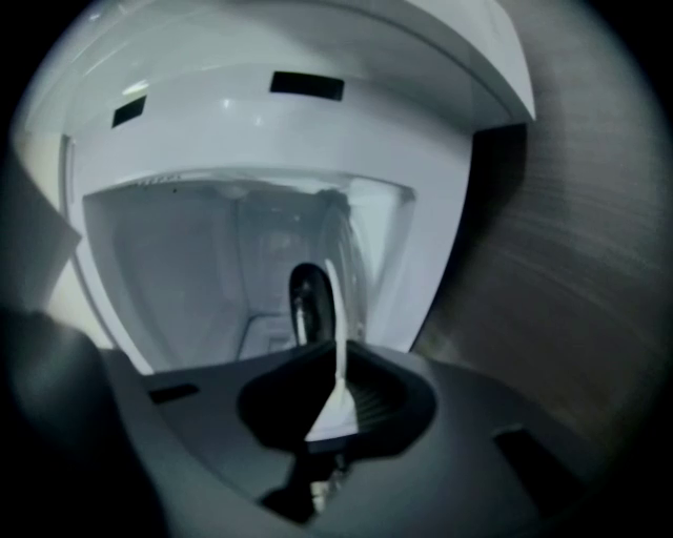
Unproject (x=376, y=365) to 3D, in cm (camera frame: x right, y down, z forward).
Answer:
(1.8, 4.8, 6.8)

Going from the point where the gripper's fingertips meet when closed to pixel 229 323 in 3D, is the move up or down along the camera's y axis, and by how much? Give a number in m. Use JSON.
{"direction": "down", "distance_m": 0.054}

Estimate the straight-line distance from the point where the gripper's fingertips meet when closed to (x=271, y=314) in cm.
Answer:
29.9

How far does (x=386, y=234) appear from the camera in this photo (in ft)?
0.268

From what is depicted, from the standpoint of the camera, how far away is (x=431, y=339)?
0.347ft

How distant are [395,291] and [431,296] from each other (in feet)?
0.094

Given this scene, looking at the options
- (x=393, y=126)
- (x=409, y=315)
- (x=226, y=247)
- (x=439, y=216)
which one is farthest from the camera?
(x=226, y=247)

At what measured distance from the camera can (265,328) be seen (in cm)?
32.3

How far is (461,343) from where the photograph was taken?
0.080 m

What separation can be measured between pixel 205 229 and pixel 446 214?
276 mm

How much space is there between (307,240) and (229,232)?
144mm

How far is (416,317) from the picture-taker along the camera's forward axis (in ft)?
0.321

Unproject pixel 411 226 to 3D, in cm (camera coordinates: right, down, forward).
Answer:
(3.4, -1.8, 6.9)

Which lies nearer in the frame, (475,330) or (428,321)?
(475,330)

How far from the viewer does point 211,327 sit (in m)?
0.202

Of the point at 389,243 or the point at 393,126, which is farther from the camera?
the point at 389,243

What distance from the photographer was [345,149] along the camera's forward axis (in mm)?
49

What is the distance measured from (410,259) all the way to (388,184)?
38mm

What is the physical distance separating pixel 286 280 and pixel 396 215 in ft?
0.965

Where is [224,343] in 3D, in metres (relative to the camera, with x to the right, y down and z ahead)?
(-0.193, 0.130, 0.217)

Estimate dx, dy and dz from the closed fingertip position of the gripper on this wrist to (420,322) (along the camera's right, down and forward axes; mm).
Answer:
(64, -13, -6)

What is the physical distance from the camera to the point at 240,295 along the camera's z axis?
0.989ft

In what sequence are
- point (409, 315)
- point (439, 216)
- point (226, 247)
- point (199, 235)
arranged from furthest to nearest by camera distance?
1. point (226, 247)
2. point (199, 235)
3. point (409, 315)
4. point (439, 216)

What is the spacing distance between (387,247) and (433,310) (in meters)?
0.066

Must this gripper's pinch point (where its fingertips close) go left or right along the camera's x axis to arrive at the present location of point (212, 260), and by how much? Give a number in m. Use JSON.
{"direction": "left", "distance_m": 0.198}

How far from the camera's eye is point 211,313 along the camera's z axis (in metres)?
0.211

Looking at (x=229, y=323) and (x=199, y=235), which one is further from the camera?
(x=229, y=323)
